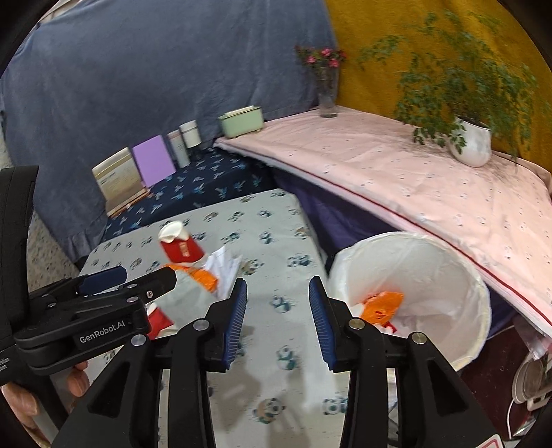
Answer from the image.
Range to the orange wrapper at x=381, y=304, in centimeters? It's roughly 39.4 cm from the lens.
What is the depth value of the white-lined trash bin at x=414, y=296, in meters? The white-lined trash bin at x=414, y=296 sits about 0.369 m away.
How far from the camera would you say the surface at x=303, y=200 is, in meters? 0.846 m.
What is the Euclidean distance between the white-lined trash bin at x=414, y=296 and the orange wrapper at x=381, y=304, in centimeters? Roughly 7.6 cm in a straight line.
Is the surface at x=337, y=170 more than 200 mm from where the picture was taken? Yes
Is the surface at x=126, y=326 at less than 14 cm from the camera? Yes
